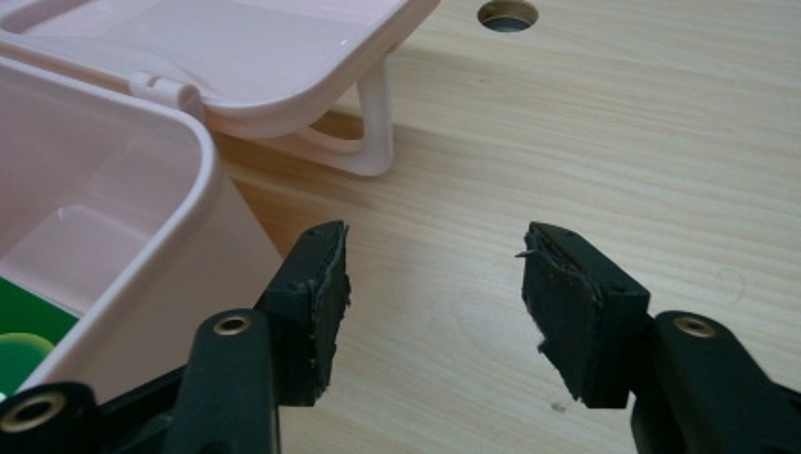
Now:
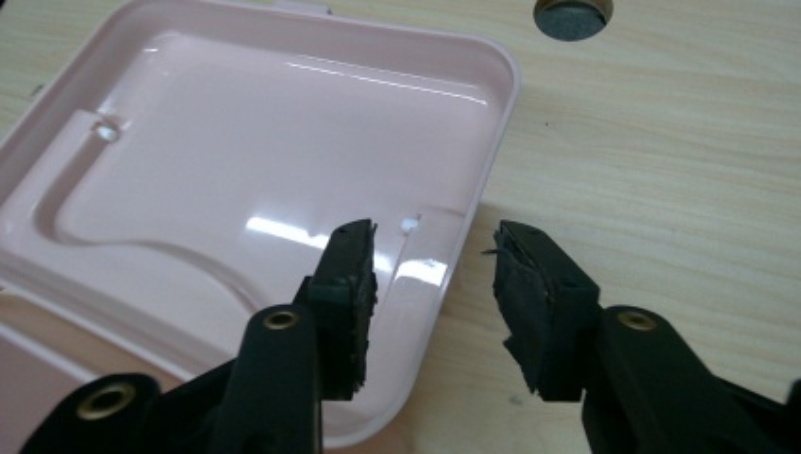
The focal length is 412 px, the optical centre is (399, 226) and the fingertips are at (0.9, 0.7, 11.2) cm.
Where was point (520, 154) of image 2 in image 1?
[456, 99]
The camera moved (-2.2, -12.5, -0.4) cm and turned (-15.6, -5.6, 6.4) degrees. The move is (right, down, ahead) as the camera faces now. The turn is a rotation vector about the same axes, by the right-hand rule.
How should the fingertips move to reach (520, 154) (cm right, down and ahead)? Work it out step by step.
Same point in image 1: (456, 99)
Lens distortion: small
Corrected for the turn = (456, 99) rotated by (15.6, 5.6, -6.4) degrees = (485, -52)
Disparity in y = -52 - 154 = -206 px
Pixels from centre = -52 - 226 = -278 px
Depth = (focal length × move down - pixels from centre × move ahead) / disparity = (412 × (-12.5) - (-278) × (-0.4)) / (-206) = (-5150 - 111.2) / (-206) = -5261.2 / (-206) = 25.5 cm
Right of the camera = (x - centre x) × depth / focal length = (520 - 399) × 25.5 / 412 = 7.5 cm
Down from the camera = (y - centre y) × depth / focal length = (154 - 226) × 25.5 / 412 = -4.5 cm
From the fingertips = (right, down, depth) - fingertips = (7.5, -4.5, 25.5) - (0.9, 0.7, 11.2) = (6.6, -5.2, 14.3) cm
Is that point where the fingertips would close? no
